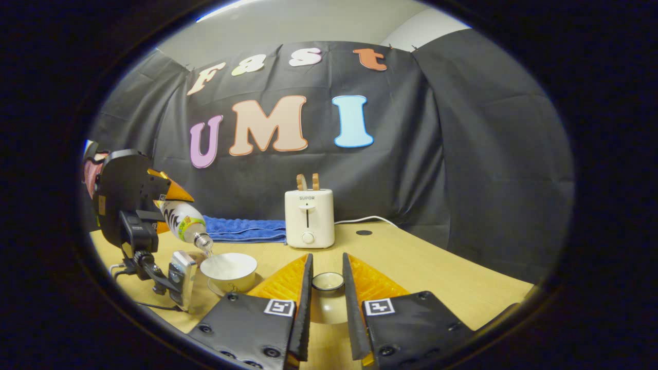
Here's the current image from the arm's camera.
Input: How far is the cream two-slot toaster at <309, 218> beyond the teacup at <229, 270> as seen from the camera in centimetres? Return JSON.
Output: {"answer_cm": 23.7}
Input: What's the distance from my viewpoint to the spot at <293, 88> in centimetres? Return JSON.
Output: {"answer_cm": 67.7}
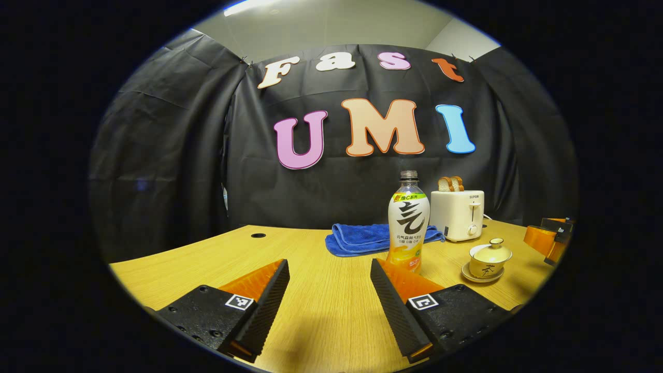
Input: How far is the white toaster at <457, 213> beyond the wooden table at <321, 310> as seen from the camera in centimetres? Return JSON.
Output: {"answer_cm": 20.9}
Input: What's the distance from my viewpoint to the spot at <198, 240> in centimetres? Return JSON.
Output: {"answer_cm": 55.2}
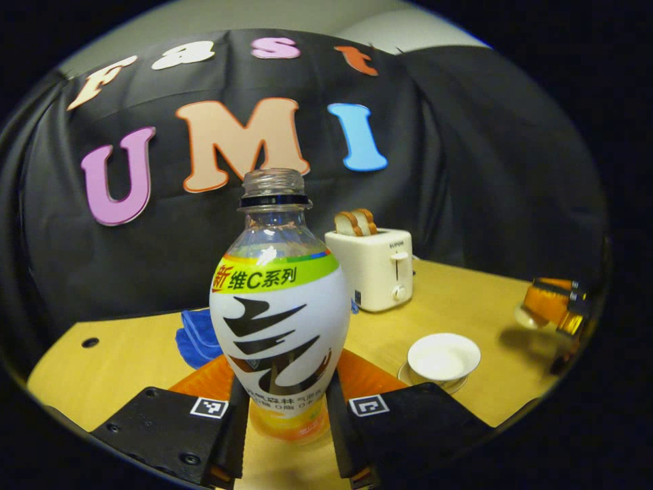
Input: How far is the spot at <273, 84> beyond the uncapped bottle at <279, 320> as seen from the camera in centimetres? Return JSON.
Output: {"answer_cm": 47.1}
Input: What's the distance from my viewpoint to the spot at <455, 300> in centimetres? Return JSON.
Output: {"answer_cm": 41.8}
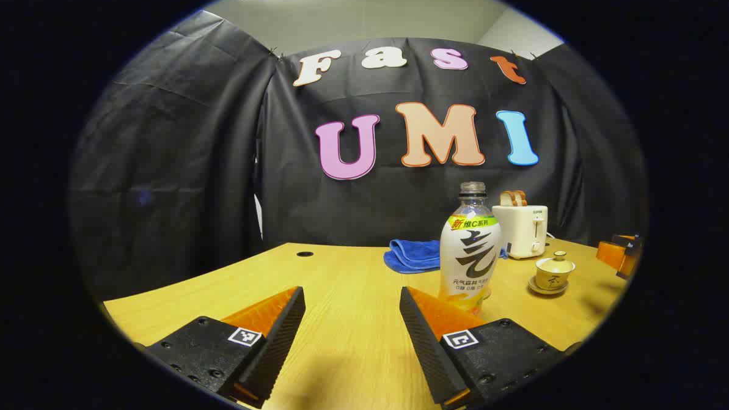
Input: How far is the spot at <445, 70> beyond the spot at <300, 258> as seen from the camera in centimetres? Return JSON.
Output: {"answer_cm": 16.9}
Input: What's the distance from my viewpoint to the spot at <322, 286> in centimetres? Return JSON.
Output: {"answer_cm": 34.9}
